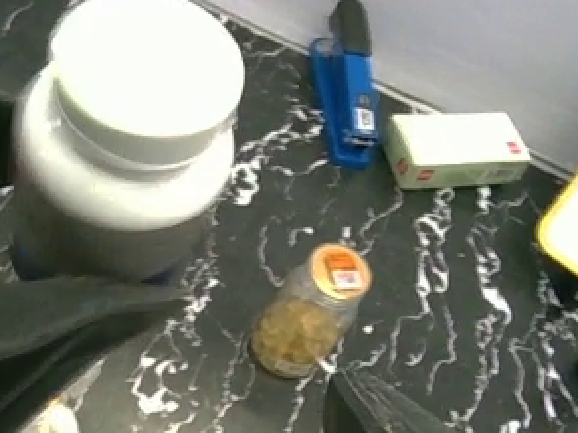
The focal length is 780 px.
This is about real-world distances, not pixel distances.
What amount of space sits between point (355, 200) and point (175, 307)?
44.0 cm

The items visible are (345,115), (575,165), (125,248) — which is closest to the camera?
(125,248)

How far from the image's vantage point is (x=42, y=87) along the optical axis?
17.4cm

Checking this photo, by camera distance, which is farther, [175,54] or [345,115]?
[345,115]

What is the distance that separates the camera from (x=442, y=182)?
2.219 feet

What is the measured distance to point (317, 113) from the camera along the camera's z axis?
0.690m

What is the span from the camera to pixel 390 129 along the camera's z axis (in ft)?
2.203

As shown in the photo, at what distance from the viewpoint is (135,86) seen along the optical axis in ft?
0.515

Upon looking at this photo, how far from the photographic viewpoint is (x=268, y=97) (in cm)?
68.2

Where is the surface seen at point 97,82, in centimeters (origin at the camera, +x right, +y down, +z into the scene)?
(-3.8, -2.7, 15.5)

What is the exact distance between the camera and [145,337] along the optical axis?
498 millimetres

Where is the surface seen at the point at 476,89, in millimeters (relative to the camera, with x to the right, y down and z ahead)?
(170, -115, 763)

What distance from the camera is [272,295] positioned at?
555mm

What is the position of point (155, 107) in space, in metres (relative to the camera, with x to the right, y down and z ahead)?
(-0.027, -0.022, 0.156)

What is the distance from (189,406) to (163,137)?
1.161 ft

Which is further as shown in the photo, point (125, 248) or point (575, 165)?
point (575, 165)

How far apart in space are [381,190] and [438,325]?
126 mm

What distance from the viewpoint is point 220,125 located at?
0.532 feet

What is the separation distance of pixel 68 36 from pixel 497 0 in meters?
0.603

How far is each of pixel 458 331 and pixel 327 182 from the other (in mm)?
155

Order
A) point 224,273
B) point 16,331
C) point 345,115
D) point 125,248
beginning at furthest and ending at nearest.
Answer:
point 345,115 > point 224,273 > point 125,248 > point 16,331

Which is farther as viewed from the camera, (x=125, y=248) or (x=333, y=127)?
(x=333, y=127)

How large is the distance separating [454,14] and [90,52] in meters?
0.606
